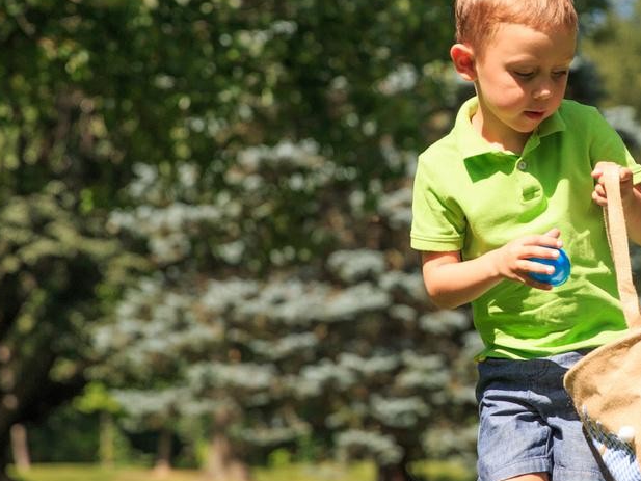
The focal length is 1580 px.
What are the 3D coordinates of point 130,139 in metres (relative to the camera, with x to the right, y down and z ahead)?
(-1.55, -0.83, 13.28)

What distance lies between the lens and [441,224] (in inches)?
148

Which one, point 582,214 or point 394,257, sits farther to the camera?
point 394,257

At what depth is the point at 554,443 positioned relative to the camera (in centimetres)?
367

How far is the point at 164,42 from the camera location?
11.4m

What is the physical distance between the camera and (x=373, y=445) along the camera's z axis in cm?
1801

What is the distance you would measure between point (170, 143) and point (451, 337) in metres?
6.53

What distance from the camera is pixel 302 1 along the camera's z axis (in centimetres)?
1159

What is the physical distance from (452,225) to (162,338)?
16185 millimetres

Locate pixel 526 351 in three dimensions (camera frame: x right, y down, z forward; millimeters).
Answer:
(489, 265, 3733)

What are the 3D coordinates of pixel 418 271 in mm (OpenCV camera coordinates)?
(1162, 371, 18746)

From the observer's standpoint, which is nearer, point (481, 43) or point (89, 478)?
point (481, 43)

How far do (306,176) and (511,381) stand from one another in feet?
32.3

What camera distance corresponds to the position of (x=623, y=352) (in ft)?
10.9

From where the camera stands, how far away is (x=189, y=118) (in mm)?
12591

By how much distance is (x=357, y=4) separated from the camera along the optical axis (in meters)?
11.6

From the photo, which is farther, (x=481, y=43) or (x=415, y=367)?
(x=415, y=367)

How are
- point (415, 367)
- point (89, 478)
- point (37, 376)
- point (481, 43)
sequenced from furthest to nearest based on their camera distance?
point (89, 478) → point (37, 376) → point (415, 367) → point (481, 43)

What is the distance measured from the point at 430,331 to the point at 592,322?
14.8 m

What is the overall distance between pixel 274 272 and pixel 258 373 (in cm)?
161

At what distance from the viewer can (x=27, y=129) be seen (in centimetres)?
1710

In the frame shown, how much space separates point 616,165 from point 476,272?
1.46 ft

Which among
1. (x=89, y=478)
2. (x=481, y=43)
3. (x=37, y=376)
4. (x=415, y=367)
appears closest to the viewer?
(x=481, y=43)
